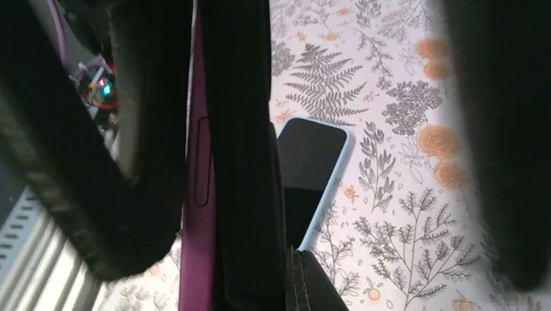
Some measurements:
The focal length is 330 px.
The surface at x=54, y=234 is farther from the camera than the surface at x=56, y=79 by 30.2 centimeters.
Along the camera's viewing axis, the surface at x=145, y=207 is 6.1 centimeters out.
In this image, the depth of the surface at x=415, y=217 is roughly 30.4 centimeters.
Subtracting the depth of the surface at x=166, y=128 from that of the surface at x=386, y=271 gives 21.3 centimeters.
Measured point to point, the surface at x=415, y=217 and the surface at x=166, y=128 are 28.7 centimeters apart.
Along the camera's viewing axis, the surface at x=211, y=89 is 6.4 centimeters out.
